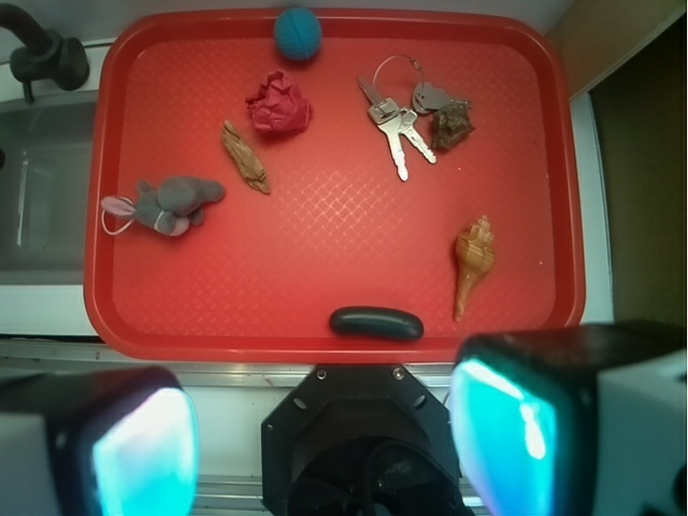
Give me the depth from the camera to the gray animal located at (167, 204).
The gray animal located at (167, 204) sits about 26.1 centimetres away.
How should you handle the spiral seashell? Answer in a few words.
Grip it gently around the middle.
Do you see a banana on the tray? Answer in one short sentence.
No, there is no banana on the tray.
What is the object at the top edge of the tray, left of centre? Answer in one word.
Ball
